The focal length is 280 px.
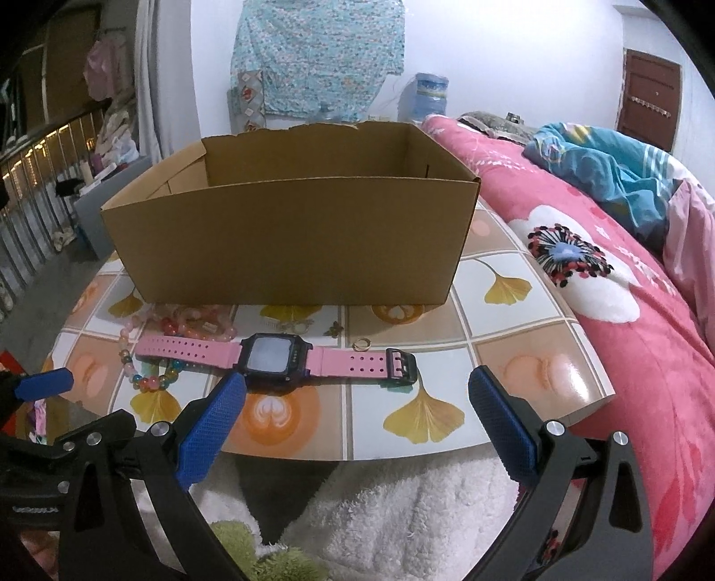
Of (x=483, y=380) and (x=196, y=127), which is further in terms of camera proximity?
(x=196, y=127)

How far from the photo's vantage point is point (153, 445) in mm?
56

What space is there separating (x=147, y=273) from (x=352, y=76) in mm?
2140

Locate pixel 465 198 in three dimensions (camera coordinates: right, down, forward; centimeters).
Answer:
(6.7, -5.8, 14.8)

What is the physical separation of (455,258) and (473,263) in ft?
0.230

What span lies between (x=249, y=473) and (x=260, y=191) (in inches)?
6.57

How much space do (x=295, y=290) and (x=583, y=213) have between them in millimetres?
467

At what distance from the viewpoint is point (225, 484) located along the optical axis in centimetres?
12.0

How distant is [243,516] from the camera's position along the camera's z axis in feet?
0.359

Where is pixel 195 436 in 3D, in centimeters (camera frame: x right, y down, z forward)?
(-5.0, 4.5, 6.8)

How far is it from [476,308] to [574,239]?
187 mm

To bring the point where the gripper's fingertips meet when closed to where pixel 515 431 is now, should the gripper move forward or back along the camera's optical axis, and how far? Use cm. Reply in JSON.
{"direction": "back", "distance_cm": 6.0}

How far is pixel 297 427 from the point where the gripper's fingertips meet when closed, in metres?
0.057

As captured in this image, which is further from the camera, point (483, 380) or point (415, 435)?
point (415, 435)

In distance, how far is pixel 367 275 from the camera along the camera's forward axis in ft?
0.645

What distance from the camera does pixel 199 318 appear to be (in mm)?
207

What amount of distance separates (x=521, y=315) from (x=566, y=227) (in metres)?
0.189

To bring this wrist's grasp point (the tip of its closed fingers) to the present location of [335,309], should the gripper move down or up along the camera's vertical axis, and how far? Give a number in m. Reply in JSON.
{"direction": "up", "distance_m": 0.026}

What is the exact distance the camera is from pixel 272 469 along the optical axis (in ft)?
0.424

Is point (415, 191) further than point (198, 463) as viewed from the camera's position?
Yes

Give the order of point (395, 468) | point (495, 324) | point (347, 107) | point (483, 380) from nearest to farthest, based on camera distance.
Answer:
point (483, 380) < point (395, 468) < point (495, 324) < point (347, 107)

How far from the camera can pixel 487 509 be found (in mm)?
111

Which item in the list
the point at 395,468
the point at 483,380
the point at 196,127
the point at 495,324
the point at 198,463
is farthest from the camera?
the point at 196,127

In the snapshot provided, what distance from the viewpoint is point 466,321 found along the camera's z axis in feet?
0.653

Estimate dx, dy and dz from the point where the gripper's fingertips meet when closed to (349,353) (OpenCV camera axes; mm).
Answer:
(-4, 1, 50)

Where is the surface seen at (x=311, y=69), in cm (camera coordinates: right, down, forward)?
(-32.0, -170.9, 153.3)

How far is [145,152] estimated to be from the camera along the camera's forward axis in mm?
1250
